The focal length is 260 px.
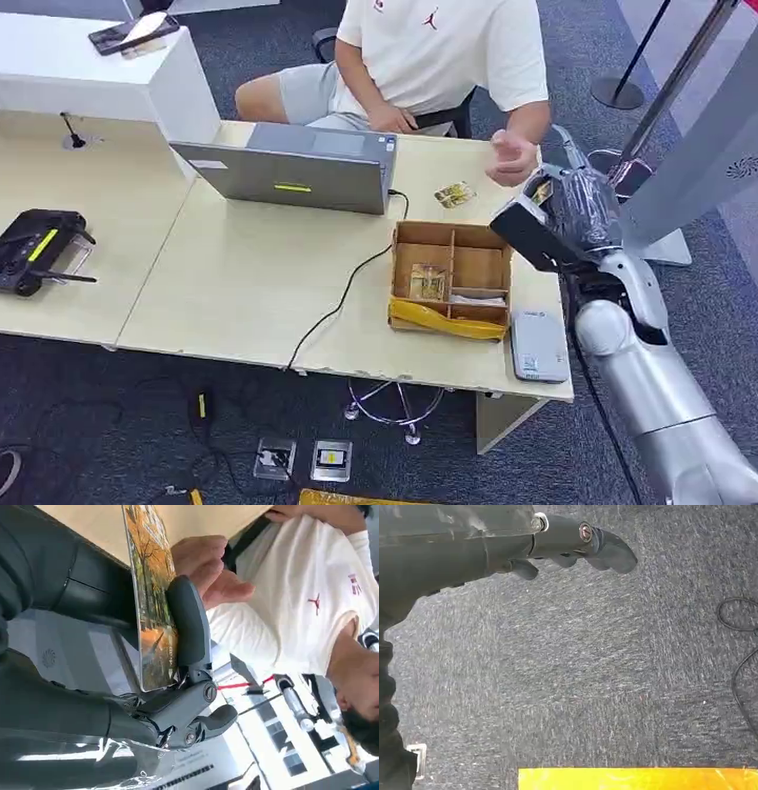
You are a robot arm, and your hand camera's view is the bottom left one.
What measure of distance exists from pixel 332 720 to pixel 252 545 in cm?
131.9

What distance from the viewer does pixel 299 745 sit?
465.5 cm

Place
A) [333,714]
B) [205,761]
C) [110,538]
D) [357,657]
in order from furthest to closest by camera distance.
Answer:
[205,761], [333,714], [357,657], [110,538]

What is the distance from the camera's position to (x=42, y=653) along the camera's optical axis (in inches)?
48.24

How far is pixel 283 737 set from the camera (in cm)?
472.6

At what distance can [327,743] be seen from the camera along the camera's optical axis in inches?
182.11

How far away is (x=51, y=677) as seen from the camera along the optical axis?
1163 millimetres

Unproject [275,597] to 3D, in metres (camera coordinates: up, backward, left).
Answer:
(0.134, -0.699, -0.232)

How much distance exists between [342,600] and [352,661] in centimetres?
18.3

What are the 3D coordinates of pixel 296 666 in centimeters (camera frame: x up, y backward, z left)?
(-5.2, -71.9, -29.7)

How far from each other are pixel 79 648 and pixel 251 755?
14.317 feet

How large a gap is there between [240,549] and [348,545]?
0.33 meters

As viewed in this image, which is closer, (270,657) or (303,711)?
(270,657)

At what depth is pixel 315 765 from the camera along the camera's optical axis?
453.7 cm

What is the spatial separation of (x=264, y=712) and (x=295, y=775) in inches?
46.81

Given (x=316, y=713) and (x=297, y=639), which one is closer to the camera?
(x=297, y=639)

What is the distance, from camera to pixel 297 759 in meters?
4.62

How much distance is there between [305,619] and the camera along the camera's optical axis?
2.275 ft

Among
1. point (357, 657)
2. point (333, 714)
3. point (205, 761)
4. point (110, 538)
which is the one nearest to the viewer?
point (110, 538)

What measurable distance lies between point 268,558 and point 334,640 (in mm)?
292

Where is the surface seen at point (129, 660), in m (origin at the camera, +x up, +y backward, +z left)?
(-0.082, -1.561, 0.368)

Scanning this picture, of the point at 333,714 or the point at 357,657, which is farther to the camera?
the point at 333,714

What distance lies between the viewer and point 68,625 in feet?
4.20
